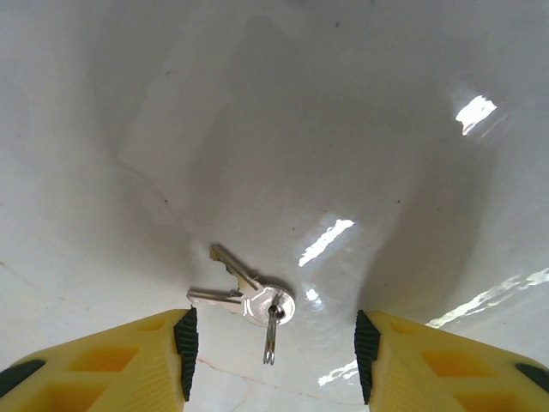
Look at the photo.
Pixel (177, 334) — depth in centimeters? 7.7 cm
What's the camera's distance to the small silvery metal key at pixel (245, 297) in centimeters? 9.9 cm
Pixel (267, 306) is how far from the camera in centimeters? 9.8 cm
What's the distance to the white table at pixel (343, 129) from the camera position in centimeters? 6.8 cm
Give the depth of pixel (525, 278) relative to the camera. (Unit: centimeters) 7.9 cm
